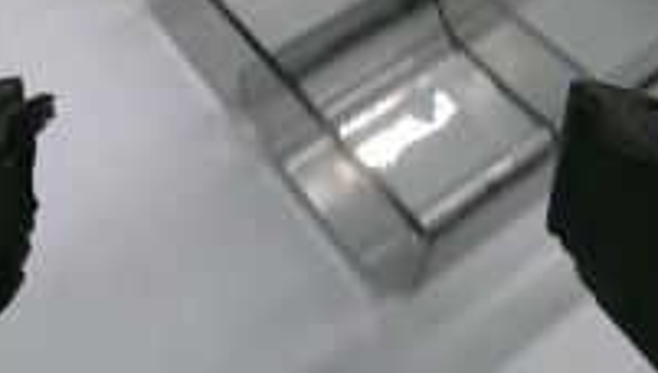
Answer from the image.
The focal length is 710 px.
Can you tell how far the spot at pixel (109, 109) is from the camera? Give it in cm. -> The spot at pixel (109, 109) sits about 18.9 cm away.
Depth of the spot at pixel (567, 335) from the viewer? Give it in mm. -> It's roughly 164 mm from the lens.
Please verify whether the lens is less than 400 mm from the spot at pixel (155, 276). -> Yes.
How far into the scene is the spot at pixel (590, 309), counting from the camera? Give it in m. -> That's 0.167 m.
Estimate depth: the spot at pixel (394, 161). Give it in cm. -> It's 18.2 cm away.
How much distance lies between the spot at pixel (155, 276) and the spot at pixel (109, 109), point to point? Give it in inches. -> I get 2.0 in.
